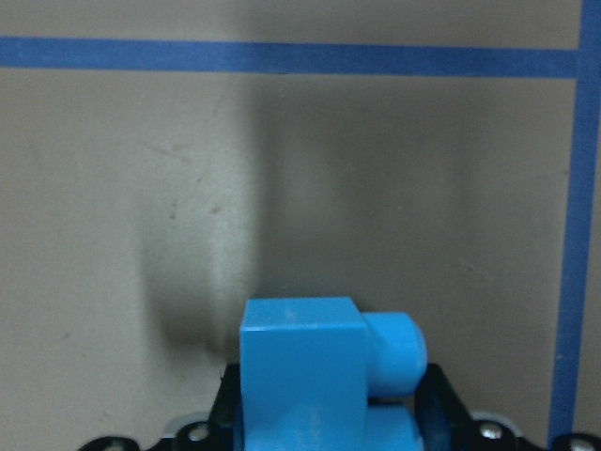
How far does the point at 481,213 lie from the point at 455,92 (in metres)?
0.044

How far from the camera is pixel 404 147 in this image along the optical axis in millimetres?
154

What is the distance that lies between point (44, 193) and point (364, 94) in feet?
0.379

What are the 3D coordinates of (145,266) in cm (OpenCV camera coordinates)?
(-5.6, 1.4, 15.4)

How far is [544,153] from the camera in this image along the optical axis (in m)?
0.157

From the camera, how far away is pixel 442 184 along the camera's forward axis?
0.156 metres

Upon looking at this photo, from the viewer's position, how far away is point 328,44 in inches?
5.84

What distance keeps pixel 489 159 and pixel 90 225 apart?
0.143 metres

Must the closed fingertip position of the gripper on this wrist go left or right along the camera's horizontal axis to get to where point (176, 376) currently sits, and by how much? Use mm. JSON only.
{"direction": "left", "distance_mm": 59}

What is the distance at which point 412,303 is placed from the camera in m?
0.161

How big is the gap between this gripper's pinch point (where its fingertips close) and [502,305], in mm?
68

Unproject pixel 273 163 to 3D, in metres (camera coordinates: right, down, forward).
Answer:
(-0.010, -0.022, 0.152)

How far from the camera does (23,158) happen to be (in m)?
0.148

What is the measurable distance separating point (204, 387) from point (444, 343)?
91 millimetres

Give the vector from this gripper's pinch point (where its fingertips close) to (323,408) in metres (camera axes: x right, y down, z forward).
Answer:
(-0.006, -0.004, -0.033)

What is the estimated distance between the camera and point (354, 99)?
151 millimetres

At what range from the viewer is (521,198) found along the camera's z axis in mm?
158

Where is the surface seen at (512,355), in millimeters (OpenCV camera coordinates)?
(80, 49, 165)

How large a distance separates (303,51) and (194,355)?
114mm

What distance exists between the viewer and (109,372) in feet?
0.519

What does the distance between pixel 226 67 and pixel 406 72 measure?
0.062m
